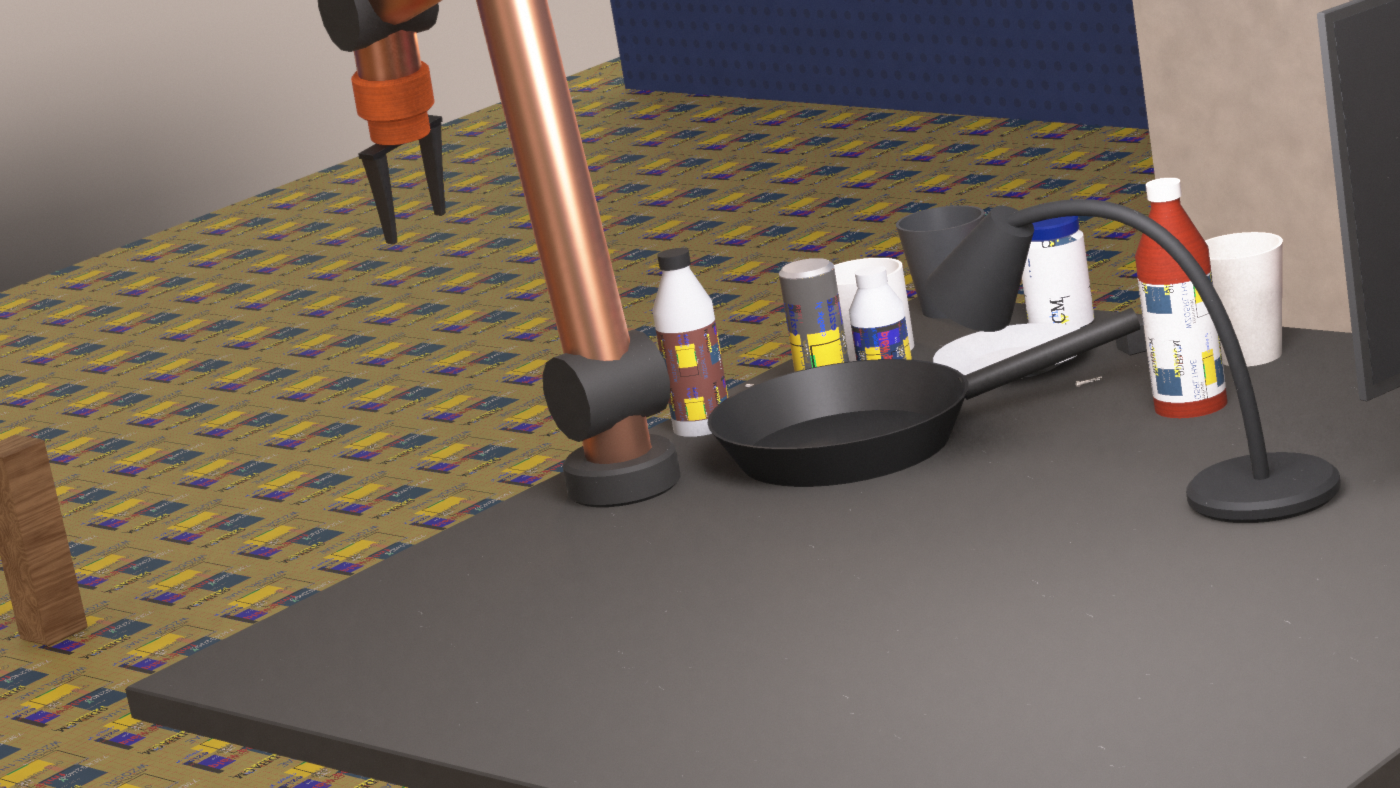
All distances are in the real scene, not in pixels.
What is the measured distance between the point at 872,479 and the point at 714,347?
0.854 ft

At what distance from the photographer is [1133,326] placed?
3.09 meters

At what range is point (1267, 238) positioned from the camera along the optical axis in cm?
313.4

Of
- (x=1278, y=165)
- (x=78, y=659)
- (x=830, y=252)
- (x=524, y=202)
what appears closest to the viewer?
(x=78, y=659)

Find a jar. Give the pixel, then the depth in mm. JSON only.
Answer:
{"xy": [1058, 274], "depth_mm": 3278}

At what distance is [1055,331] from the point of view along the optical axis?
3275 mm

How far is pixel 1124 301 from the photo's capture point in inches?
248.01

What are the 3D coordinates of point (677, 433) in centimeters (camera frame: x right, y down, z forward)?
(-2.1, 3.7, 320.3)

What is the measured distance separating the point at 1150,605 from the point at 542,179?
709 mm

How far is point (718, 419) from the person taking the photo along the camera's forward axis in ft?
10.17

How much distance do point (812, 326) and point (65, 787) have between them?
2.08 metres

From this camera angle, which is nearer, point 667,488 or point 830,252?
point 667,488

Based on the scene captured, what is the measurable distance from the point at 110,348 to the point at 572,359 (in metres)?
4.31

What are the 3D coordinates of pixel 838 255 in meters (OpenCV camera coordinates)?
(0.284, -0.284, 6.928)

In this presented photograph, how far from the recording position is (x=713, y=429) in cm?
306.1

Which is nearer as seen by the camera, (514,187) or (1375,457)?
(1375,457)

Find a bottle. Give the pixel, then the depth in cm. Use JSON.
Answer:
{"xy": [688, 344], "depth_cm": 316.2}

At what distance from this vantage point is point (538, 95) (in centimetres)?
296.9

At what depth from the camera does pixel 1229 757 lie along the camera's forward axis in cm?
232.5
